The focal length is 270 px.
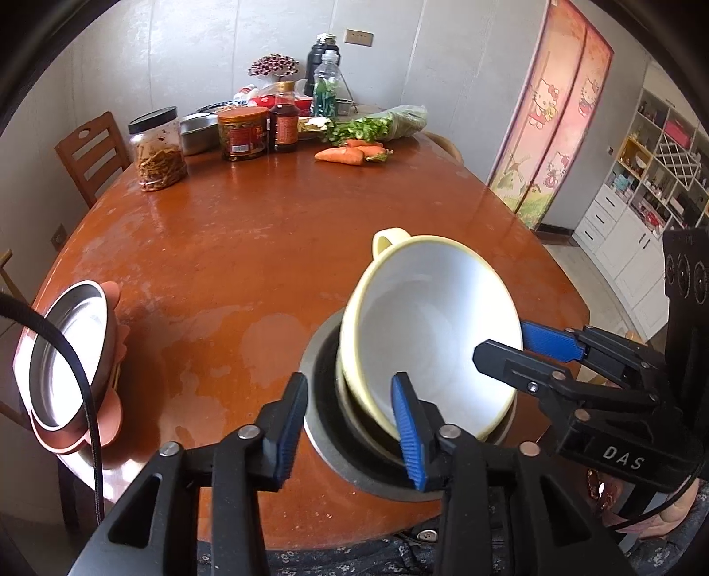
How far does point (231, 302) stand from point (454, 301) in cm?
19.0

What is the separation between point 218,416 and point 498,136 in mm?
1868

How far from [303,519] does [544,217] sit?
2741 mm

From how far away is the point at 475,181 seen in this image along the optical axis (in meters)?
0.524

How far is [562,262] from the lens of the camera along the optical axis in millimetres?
1900

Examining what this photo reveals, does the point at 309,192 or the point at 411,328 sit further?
the point at 309,192

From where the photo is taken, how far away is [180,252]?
26.5cm

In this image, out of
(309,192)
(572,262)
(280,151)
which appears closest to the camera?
(309,192)

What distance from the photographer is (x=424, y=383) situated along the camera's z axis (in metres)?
0.148

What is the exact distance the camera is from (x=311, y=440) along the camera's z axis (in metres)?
0.134

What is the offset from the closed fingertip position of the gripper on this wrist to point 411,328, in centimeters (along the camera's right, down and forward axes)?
(3.3, -2.4, 1.8)

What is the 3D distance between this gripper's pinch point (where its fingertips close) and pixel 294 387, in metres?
0.037

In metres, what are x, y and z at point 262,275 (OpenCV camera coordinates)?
(-0.089, -0.034, 0.259)

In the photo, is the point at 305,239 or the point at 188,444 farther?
the point at 305,239

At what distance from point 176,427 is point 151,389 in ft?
0.134

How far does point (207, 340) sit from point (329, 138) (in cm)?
49.6

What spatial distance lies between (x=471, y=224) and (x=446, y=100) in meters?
1.190

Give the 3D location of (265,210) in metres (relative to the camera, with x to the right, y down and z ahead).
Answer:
(-0.114, -0.131, 0.331)

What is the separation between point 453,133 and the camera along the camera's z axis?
47.90 inches

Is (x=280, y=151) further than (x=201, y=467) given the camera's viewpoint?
Yes

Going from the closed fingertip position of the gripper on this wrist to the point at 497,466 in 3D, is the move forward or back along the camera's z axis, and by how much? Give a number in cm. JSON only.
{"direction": "back", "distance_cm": 6.9}

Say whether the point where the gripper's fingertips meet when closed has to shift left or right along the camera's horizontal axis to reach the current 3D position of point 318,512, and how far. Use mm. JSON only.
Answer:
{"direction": "left", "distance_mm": 21}

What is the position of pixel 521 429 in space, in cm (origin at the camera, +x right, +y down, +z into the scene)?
(15.3, 10.8, 19.4)

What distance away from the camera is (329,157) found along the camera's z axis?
0.441 m

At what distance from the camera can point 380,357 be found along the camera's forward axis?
0.140 metres

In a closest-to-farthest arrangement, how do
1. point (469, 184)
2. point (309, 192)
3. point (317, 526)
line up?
1. point (317, 526)
2. point (309, 192)
3. point (469, 184)

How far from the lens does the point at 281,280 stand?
25.9 centimetres
